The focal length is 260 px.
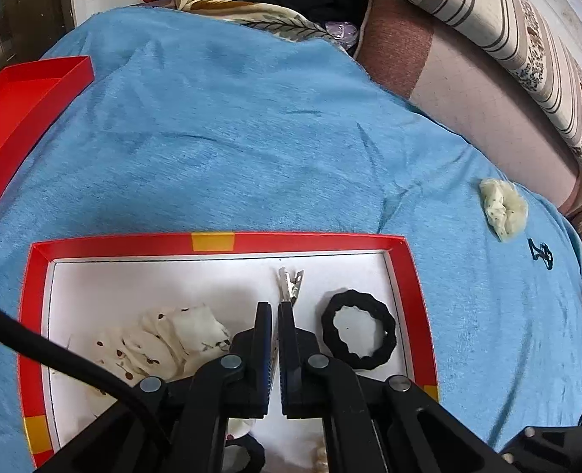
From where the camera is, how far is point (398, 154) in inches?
10.48

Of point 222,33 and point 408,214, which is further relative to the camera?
point 222,33

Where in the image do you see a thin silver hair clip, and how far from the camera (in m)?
(289, 284), 0.161 m

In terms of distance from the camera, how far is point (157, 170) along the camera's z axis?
17.4 centimetres

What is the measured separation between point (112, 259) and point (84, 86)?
0.234m

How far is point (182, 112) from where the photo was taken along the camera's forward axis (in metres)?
0.204

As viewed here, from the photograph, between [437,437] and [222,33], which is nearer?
[437,437]

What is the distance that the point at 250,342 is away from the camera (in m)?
0.091

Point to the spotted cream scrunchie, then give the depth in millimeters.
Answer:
[159,342], 104 millimeters

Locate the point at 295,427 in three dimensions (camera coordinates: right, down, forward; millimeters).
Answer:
(4, 113, 125)

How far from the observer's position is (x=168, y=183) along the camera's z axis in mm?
174

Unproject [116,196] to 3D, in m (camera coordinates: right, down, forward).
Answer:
(-0.126, -0.030, 0.157)

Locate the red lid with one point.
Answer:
[3, 129]

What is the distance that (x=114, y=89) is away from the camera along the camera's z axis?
203 millimetres

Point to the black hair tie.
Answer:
[359, 330]

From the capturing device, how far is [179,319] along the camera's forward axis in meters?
0.101

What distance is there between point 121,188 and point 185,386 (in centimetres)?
15.5

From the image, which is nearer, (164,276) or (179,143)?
(164,276)

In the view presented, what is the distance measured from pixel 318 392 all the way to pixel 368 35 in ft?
1.634

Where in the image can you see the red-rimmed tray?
[214,241]

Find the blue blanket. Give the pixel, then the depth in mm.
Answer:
[236,129], 210 mm

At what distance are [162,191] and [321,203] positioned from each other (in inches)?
4.84

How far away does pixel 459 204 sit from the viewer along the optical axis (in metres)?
0.272
